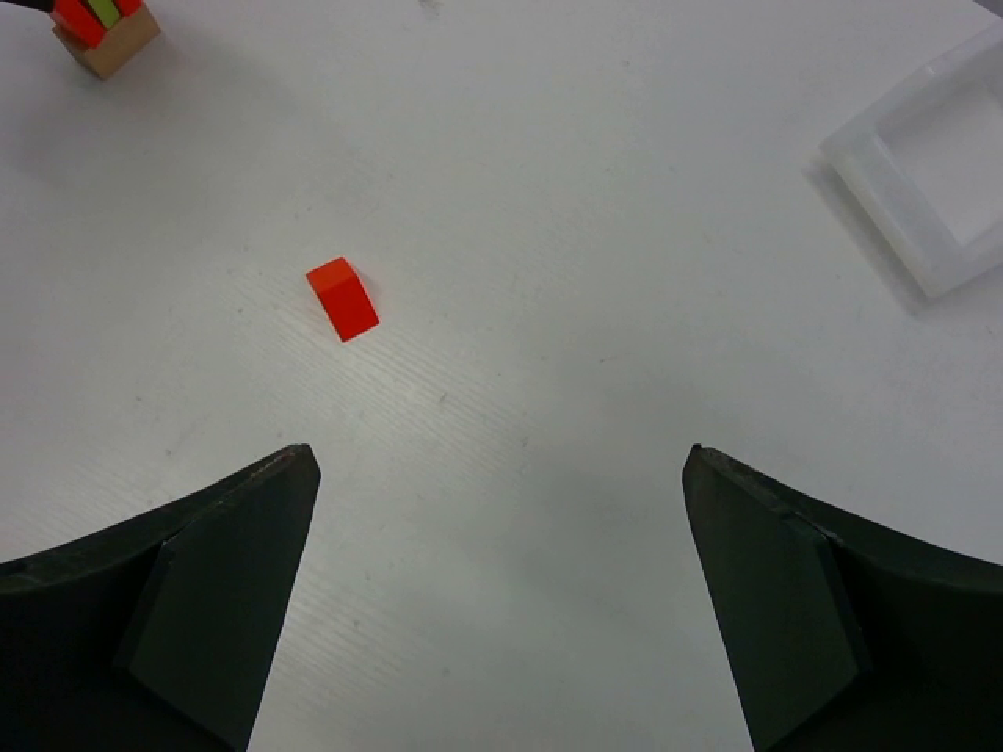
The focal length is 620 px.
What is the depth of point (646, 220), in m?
0.395
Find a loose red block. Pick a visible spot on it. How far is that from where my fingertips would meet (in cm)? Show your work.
Where the fingertips would meet: pixel (496, 460), depth: about 14.9 cm
Loose red block: pixel (340, 296), depth: about 34.6 cm
Forward = object depth - fingertip depth = 34.6 - 14.9 = 19.7 cm
Right of the fingertips: about -8.7 cm
Down from the fingertips: about -6.4 cm
Straight-line distance = sqrt(forward^2 + right^2 + down^2) = sqrt(19.7^2 + (-8.7)^2 + (-6.4)^2) = 22.5 cm
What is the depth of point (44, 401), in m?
0.335
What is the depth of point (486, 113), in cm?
40.0
